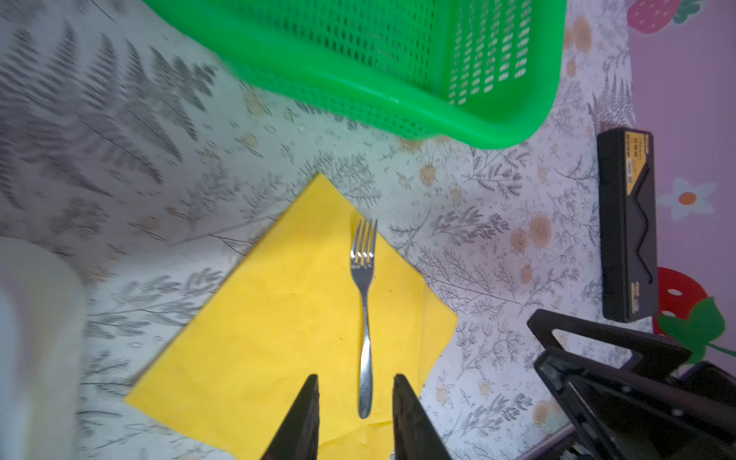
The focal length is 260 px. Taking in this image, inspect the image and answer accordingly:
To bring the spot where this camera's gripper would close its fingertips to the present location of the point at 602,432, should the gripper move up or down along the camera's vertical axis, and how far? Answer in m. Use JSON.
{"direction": "down", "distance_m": 0.034}

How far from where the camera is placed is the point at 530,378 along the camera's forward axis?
12.18 inches

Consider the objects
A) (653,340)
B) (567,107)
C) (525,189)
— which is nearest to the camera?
(653,340)

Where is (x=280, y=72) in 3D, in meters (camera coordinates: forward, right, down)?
(0.118, -0.036, -0.073)

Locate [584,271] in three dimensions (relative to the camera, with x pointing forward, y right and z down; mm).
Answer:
(349, 310, 40)

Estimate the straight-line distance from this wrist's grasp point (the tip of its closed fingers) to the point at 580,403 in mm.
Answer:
118

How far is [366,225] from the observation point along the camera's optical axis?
229 mm

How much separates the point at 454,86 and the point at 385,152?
0.286 ft

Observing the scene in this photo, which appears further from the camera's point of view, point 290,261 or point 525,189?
point 525,189

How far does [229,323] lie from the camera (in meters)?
0.19

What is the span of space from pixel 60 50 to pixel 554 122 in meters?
0.47

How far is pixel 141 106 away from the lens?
0.17 metres

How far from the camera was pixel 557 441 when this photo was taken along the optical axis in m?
0.32

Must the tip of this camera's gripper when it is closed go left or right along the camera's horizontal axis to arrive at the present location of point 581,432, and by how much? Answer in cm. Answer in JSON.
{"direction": "right", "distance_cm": 11.1}

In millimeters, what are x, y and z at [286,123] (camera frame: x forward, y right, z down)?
(208, -57, -89)

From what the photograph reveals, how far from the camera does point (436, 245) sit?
10.29 inches

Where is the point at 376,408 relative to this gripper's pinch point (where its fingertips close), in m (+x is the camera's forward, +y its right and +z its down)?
(0.139, 0.018, 0.091)

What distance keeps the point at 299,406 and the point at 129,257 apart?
16.8 centimetres

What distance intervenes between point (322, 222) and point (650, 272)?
1.540 feet

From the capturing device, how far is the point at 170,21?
0.336 ft

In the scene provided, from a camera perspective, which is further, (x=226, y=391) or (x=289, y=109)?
(x=289, y=109)

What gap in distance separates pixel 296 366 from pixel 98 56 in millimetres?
242

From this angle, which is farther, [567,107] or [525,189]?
[567,107]

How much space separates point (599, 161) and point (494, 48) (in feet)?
0.90

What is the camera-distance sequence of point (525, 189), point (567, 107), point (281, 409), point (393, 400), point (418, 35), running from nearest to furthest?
point (393, 400) → point (281, 409) → point (418, 35) → point (525, 189) → point (567, 107)

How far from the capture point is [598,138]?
1.182 ft

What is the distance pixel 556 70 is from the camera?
179 millimetres
